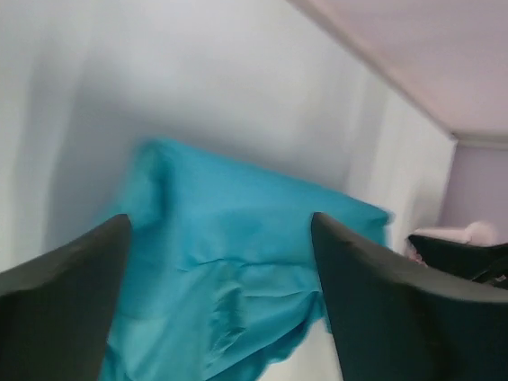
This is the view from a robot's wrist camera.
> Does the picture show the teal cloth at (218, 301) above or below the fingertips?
below
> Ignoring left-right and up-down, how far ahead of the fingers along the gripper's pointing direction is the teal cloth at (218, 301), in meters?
0.042
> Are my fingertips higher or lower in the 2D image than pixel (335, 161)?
lower
